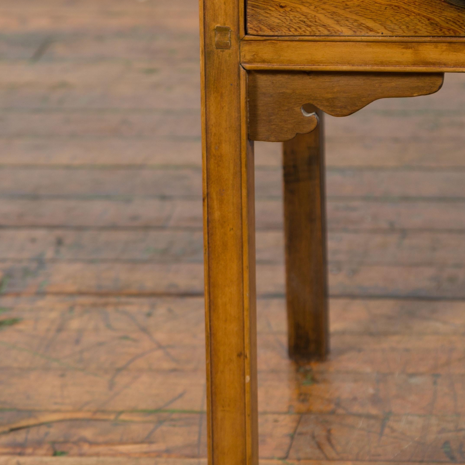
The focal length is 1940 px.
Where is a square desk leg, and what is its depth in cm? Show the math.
Location: (305, 246)
Opposite edges: (307, 359), (317, 111)
Span in the image = √((317 − 307)² + (359 − 111)²) = 248 px
Actual span ≈ 23.5 cm
Distance from the camera = focal length × actual span ÷ span in the image = 1940 × 23.5 ÷ 248 = 183.8 cm
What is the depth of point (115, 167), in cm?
232.0
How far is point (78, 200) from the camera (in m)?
2.222
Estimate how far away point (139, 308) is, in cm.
195.3
